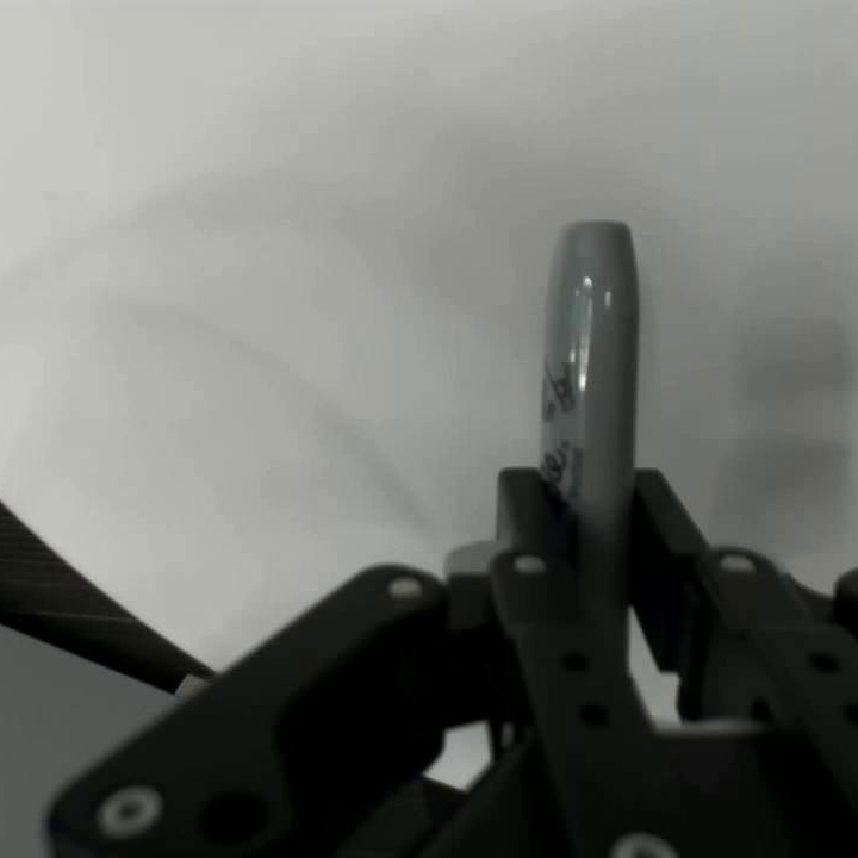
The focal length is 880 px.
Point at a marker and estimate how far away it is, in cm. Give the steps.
Location: (590, 299)
Opposite edges: (543, 423), (635, 426)
Apparent size = √((635 - 543)² + (426 - 423)²) = 92 px
True size ≈ 1.6 cm
Depth = focal length × true size / apparent size = 880 × 1.6 / 92 = 15.3 cm
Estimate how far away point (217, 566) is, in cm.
26.5
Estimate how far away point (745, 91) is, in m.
0.193
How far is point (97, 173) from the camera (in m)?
0.224
